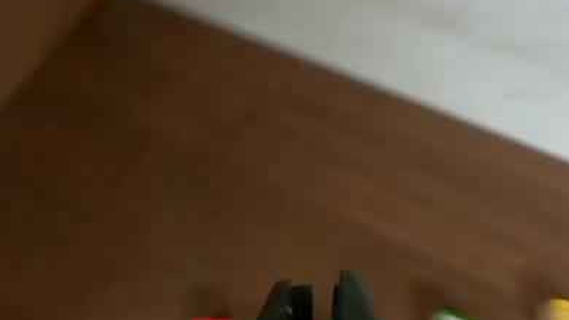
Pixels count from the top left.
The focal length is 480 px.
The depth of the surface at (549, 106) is 41.2 cm.
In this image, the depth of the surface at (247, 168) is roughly 48.0 cm.
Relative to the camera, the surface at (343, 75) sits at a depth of 52.1 cm.
